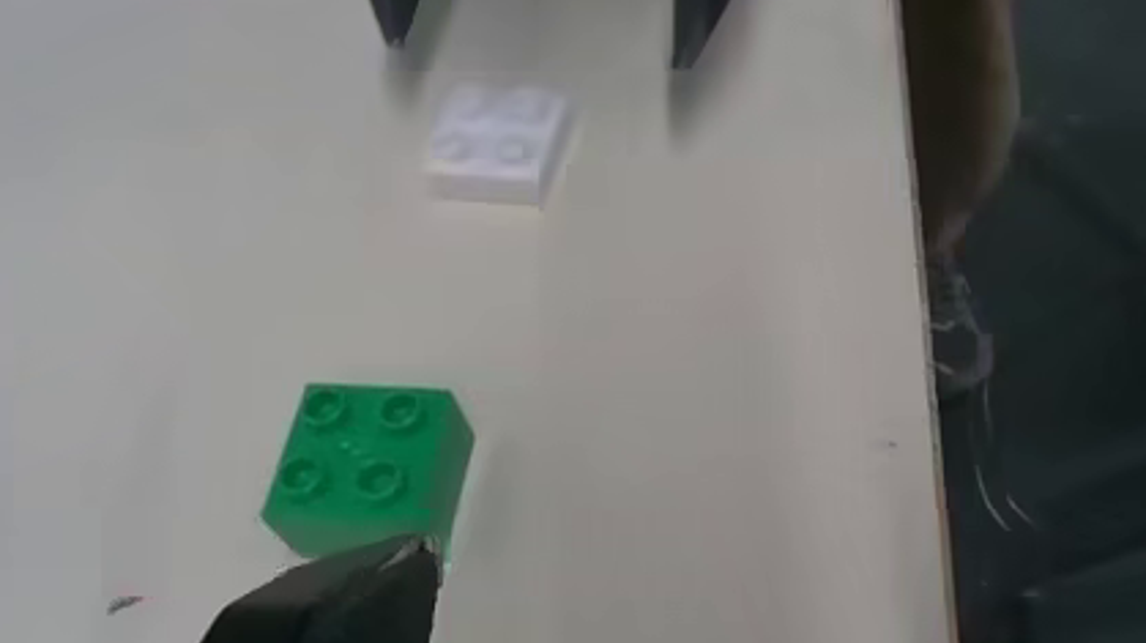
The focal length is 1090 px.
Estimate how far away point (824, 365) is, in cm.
22.8
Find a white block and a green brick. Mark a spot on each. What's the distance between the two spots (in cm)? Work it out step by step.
White block: at (499, 138), depth ≈ 26.0 cm
Green brick: at (370, 466), depth ≈ 20.0 cm
Gap across the image ≈ 8.0 cm
Depth gap = 26.0 − 20.0 = 6.0 cm
Distance = √(gap across the image² + depth gap²) = √(8.0² + 6.0²) = 10.0 cm
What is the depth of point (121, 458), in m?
0.230
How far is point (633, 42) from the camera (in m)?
0.280
